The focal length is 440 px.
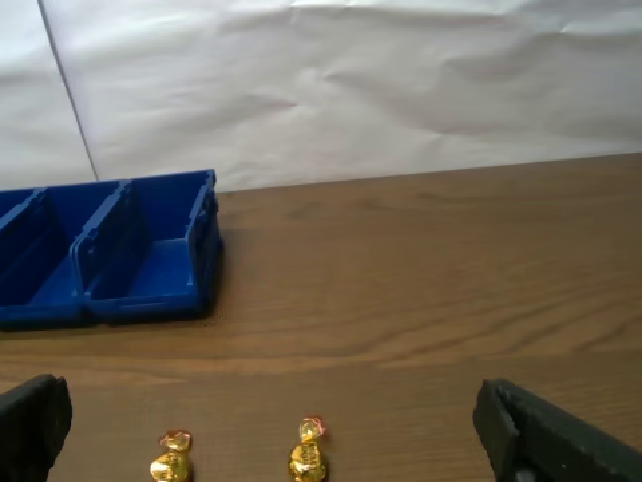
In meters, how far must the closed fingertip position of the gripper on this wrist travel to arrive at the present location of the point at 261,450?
0.20

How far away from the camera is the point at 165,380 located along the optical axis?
321mm

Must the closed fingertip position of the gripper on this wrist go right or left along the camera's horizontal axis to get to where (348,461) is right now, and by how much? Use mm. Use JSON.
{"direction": "right", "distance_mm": 26}

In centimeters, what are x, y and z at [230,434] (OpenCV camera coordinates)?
(-5.9, 12.6, 28.0)

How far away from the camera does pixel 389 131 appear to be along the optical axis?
0.59m

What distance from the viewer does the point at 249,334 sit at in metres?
0.36

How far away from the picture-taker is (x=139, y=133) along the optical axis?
1.850ft

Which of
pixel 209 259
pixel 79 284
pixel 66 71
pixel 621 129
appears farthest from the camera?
pixel 621 129

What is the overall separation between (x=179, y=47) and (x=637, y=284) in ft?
1.73

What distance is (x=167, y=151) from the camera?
580mm

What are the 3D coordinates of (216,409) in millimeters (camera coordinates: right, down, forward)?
(-73, 117, 297)

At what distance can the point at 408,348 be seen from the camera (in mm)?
340

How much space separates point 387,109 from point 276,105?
14.2 centimetres

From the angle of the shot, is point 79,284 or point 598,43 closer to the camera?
point 79,284

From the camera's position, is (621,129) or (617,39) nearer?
(617,39)

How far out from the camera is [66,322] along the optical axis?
0.37 metres

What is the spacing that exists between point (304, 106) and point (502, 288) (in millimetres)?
325

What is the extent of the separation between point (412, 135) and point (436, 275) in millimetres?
244

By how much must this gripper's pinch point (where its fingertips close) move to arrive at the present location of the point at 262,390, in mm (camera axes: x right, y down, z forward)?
(-32, 76, 212)

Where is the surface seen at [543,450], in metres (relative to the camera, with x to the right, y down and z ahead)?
(0.039, 0.037, 0.081)

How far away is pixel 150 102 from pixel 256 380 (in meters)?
0.40

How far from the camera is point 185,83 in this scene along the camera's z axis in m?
0.54

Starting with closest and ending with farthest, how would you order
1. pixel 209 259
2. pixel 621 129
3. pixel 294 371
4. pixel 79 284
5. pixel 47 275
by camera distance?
pixel 294 371, pixel 79 284, pixel 209 259, pixel 47 275, pixel 621 129

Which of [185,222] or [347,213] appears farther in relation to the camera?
[347,213]

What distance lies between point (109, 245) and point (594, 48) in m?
0.59

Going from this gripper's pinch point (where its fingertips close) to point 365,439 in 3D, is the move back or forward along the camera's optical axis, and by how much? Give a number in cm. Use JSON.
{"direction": "forward", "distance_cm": 17.6}

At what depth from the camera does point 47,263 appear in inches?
17.51
